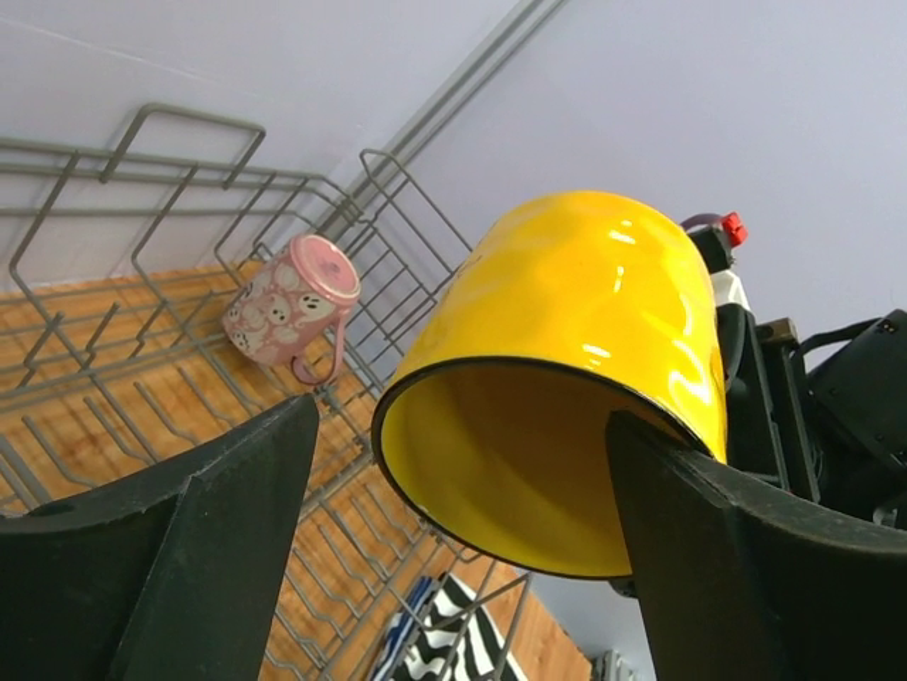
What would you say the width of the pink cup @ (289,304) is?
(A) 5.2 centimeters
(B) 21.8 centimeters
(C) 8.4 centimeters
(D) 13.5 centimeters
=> D
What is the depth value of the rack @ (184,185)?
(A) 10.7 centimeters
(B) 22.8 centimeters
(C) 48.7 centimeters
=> C
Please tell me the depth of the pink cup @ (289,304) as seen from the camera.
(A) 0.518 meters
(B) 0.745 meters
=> A
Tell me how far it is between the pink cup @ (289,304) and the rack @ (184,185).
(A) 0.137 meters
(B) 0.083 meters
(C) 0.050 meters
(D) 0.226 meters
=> A
